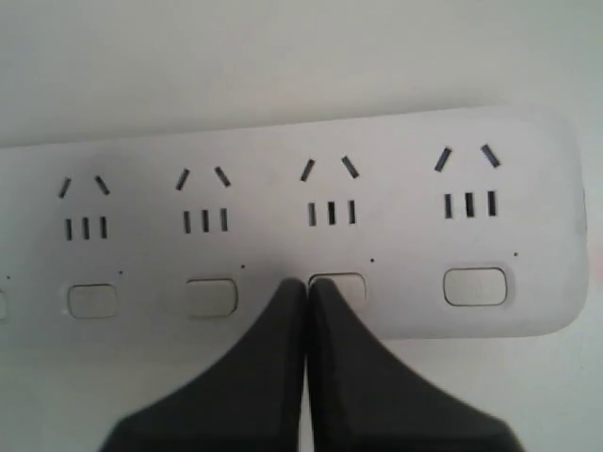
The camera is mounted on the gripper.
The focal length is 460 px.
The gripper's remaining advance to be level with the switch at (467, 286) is 0.9 inches.
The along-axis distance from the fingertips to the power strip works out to 1.2 inches.
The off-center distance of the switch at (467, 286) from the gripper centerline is 1.9 inches to the right.
